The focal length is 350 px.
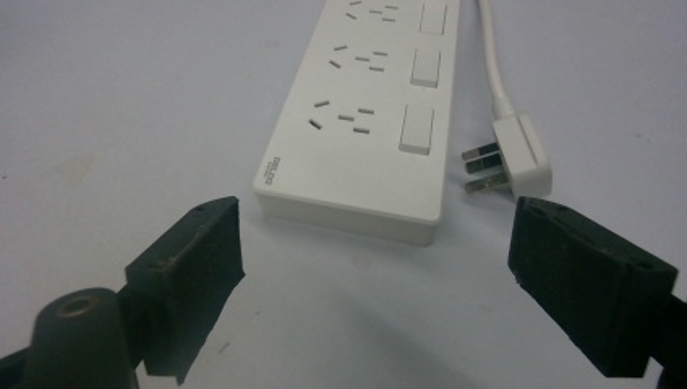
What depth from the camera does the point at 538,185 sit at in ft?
0.518

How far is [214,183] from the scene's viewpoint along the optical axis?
7.50 inches

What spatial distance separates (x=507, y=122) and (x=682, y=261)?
10.4 centimetres

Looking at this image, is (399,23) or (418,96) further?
(399,23)

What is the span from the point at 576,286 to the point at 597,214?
0.416ft

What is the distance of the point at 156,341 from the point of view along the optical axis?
6.6 cm

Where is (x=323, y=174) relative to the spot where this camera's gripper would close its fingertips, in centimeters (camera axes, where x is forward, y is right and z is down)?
(5.0, -1.8, -1.6)

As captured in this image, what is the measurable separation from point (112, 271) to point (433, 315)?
0.498 ft

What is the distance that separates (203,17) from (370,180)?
0.201 metres

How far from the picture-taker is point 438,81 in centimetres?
18.8

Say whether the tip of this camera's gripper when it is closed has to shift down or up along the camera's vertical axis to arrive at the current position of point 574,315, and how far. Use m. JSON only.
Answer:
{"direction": "down", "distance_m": 0.020}

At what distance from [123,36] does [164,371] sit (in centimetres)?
27.0

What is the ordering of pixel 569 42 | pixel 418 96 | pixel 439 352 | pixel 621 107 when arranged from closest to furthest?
pixel 439 352, pixel 418 96, pixel 621 107, pixel 569 42

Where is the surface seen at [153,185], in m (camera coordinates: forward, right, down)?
(0.191, -0.103, -0.005)

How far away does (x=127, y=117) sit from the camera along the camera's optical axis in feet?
0.707

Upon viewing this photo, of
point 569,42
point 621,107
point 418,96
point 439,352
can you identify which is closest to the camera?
point 439,352

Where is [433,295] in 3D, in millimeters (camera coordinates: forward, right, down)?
(159, 41, 46)

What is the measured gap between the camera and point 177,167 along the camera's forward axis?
0.196 metres

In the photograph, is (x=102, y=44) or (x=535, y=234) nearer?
(x=535, y=234)

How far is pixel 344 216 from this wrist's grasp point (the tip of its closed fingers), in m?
0.050

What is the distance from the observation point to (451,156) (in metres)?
0.195

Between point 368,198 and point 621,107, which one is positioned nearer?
point 368,198

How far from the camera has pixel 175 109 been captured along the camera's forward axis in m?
0.217

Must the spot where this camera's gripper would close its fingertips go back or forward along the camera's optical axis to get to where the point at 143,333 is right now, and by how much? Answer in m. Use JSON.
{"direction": "back", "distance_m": 0.048}

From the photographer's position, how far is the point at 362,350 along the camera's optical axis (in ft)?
0.487

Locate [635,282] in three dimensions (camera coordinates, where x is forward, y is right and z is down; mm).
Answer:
(64, 53, 16)
